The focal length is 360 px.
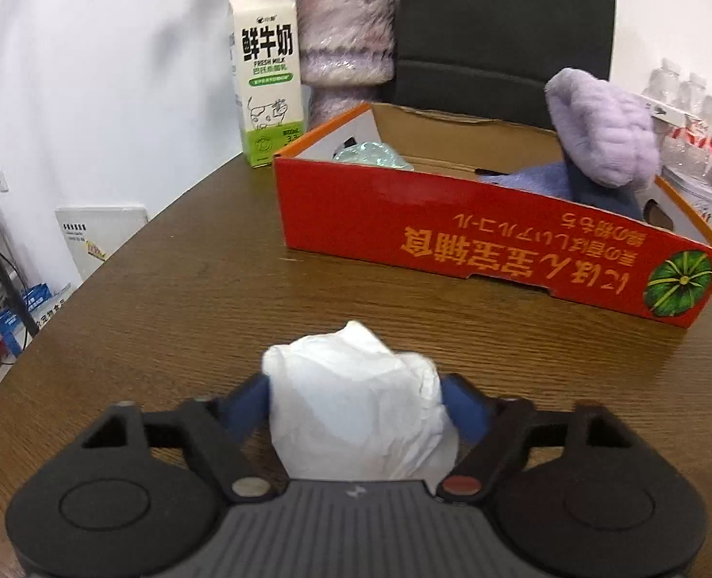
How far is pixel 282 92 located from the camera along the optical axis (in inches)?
14.52

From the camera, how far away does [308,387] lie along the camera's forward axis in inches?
5.68

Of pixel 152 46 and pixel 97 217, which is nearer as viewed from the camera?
pixel 152 46

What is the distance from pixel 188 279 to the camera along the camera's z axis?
0.236 metres

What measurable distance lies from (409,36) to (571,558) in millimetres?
444

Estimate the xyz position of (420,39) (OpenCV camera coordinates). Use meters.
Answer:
(0.073, -0.284, 0.333)

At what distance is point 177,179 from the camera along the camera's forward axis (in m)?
0.647

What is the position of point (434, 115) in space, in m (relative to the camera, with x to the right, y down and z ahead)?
(0.089, -0.197, 0.369)

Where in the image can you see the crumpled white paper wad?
(355,406)

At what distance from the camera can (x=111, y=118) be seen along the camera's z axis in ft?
1.893

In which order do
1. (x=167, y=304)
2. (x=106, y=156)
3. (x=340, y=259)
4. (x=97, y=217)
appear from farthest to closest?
(x=97, y=217), (x=106, y=156), (x=340, y=259), (x=167, y=304)

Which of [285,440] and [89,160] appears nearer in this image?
[285,440]

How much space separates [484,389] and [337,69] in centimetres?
36.6

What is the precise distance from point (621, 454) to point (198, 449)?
94mm

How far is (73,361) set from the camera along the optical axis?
0.173 meters

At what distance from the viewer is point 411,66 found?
0.353 m

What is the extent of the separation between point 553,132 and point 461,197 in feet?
0.832

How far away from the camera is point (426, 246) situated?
0.729 feet
